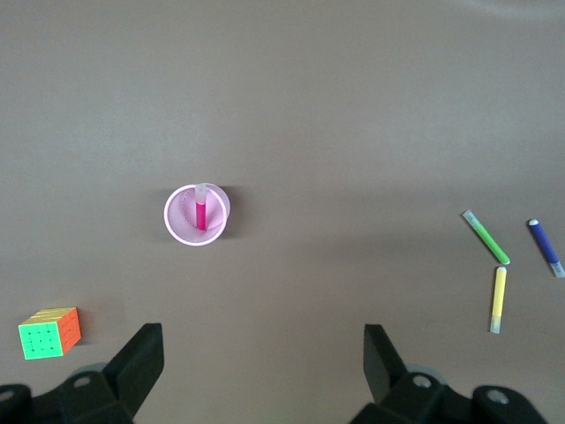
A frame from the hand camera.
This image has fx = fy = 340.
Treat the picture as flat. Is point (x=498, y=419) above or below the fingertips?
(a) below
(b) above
(a) below
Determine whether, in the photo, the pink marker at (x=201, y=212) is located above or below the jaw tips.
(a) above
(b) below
(a) above
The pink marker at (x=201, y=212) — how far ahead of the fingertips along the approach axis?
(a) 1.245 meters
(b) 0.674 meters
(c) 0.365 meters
(c) 0.365 meters
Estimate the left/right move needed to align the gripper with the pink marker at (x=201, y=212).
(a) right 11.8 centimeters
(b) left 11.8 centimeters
(b) left 11.8 centimeters
